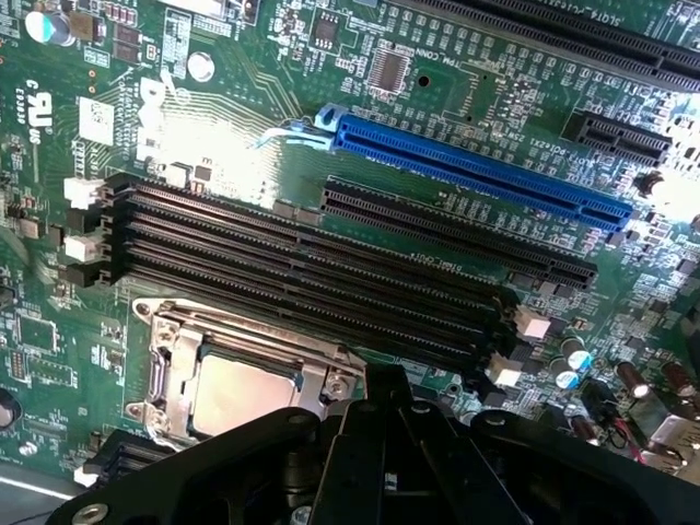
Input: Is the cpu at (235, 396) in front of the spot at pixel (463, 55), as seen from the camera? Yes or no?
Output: no
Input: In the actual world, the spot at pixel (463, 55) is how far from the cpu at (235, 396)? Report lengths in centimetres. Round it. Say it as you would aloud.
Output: fifteen centimetres
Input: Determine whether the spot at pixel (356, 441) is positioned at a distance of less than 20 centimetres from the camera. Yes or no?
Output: yes
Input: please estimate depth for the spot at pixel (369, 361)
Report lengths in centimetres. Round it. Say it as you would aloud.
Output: seventeen centimetres
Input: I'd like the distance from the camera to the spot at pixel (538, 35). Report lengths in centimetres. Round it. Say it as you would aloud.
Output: eleven centimetres
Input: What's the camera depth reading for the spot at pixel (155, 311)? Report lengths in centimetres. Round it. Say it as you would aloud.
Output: seventeen centimetres
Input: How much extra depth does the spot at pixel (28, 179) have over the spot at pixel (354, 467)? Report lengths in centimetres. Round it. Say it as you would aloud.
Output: seven centimetres
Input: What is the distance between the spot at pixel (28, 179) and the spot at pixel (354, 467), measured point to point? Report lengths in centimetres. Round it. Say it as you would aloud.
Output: fifteen centimetres
